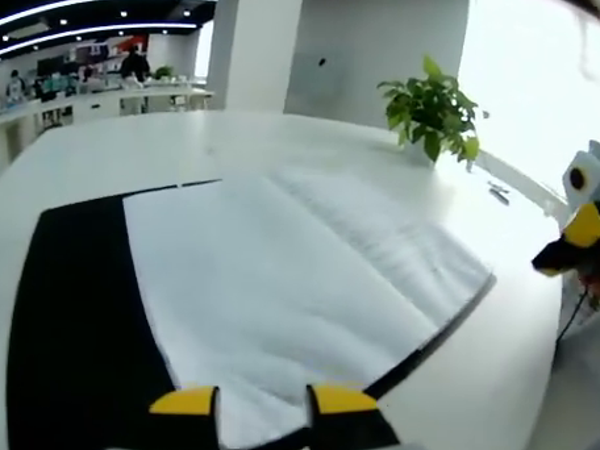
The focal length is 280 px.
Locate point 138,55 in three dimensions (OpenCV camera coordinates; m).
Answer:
(-2.321, -2.729, 3.154)

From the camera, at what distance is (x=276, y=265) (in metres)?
0.22

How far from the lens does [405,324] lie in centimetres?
18.9

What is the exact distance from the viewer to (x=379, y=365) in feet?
0.51

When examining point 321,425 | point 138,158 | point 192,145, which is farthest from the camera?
point 192,145

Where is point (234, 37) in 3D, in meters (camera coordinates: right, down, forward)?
(-0.560, -1.887, 2.237)

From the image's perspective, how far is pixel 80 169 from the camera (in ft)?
1.13

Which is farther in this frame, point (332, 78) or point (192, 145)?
point (332, 78)

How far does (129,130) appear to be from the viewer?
0.58 m

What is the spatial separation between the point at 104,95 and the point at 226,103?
122.1 cm

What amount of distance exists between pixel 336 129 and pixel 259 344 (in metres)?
1.01

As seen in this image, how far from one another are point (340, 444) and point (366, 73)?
3352mm

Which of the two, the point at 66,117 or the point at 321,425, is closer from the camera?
the point at 321,425

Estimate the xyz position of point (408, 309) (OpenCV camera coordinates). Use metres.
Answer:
(0.089, 0.065, 0.203)

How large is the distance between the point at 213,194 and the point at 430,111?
0.80 m

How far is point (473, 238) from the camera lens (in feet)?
1.32

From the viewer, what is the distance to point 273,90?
2.81 meters

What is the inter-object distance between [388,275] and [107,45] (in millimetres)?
5385

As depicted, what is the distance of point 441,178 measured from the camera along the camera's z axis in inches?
29.42

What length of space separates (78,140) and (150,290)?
59.9 cm

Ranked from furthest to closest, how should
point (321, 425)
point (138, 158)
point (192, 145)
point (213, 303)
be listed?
1. point (192, 145)
2. point (138, 158)
3. point (213, 303)
4. point (321, 425)

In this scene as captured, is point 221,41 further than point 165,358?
Yes

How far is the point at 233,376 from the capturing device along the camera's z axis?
132 millimetres
